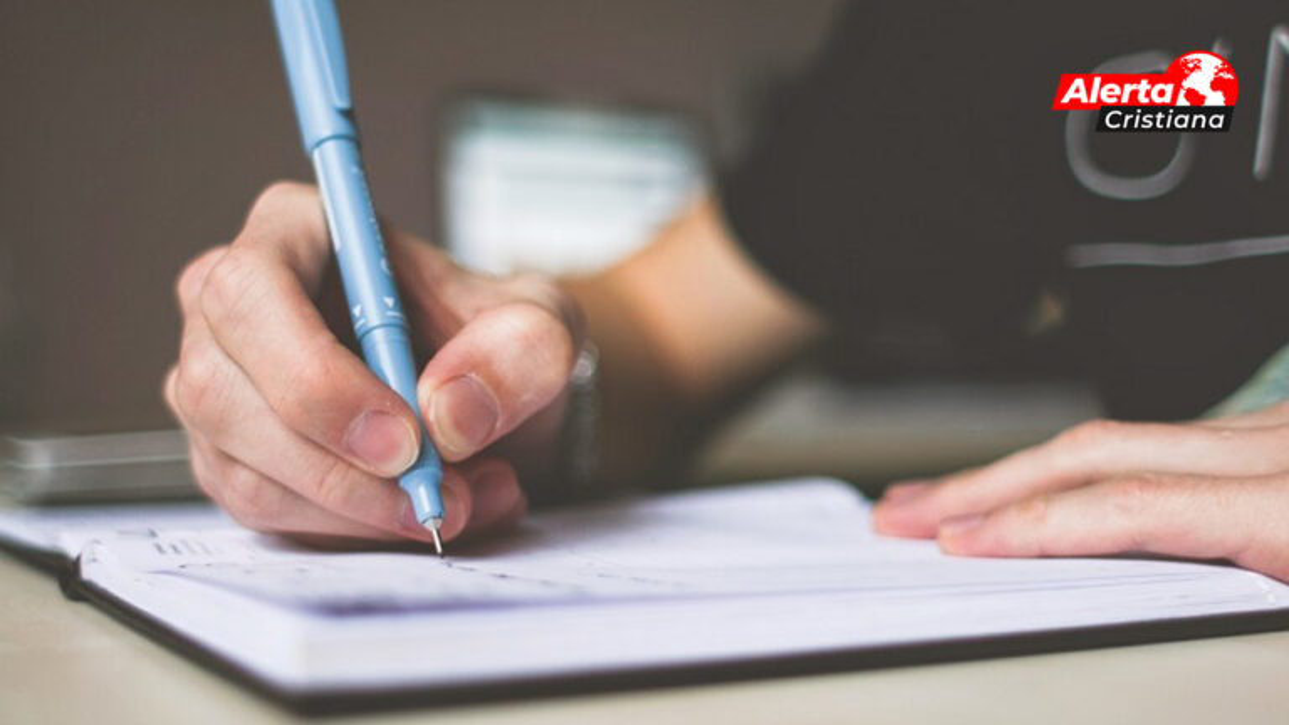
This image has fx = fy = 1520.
| the pen barrel @ (373,299) - width (inches) | 0.4 |
| the pen barrel @ (373,299) depth (inches) | 12.1 |
